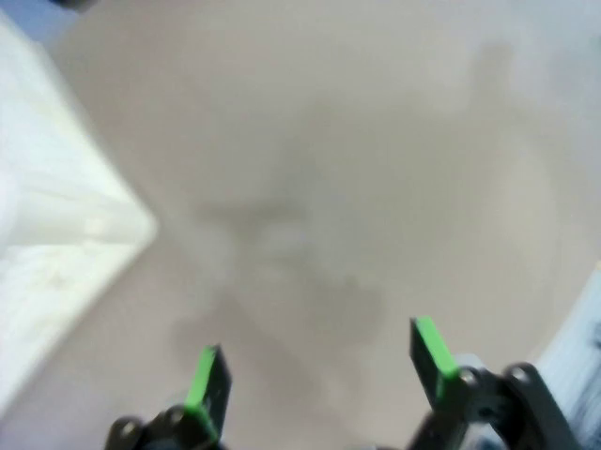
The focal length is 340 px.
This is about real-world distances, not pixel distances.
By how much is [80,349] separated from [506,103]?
45.8 cm

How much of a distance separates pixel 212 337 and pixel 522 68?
41.6 cm

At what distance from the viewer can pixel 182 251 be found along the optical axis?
0.24 meters

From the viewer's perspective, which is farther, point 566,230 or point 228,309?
point 566,230

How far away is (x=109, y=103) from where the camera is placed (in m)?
0.24

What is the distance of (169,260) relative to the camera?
0.791ft

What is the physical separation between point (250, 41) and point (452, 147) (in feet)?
0.65

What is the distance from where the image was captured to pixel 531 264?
29.1 cm

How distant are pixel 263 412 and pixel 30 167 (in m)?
0.28

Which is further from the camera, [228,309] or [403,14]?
[403,14]

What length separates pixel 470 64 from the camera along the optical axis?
28.4cm

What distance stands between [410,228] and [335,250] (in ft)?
0.22

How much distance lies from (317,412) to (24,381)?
268 mm

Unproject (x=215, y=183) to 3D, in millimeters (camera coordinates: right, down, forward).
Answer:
(-65, -36, 248)

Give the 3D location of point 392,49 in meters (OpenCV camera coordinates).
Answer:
(0.083, -0.166, 0.273)

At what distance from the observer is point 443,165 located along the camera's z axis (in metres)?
0.28

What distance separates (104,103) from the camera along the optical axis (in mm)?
237

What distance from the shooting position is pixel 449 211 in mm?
276

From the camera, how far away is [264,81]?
0.841 ft

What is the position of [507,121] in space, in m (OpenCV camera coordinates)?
(0.209, -0.111, 0.288)
